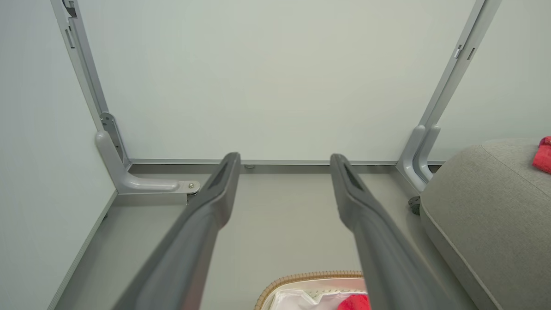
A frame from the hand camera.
(1) What's the range from the camera to the point at x=396, y=206?
[a] 430 mm
[b] 766 mm
[c] 2429 mm
[d] 1364 mm
Solution: b
(2) From this vantage point, how far off is the point at x=36, y=130?
[a] 346 mm
[b] 165 mm
[c] 38 mm
[d] 79 mm
Solution: a
(3) Camera distance of the point at x=460, y=253?
[a] 276 mm
[b] 502 mm
Solution: b
(4) Depth reading at the point at x=417, y=210?
[a] 1052 mm
[b] 736 mm
Solution: b
(5) Need to know the nearer one: the point at x=145, y=86 or the point at x=60, y=263.
[a] the point at x=60, y=263
[b] the point at x=145, y=86
Solution: a
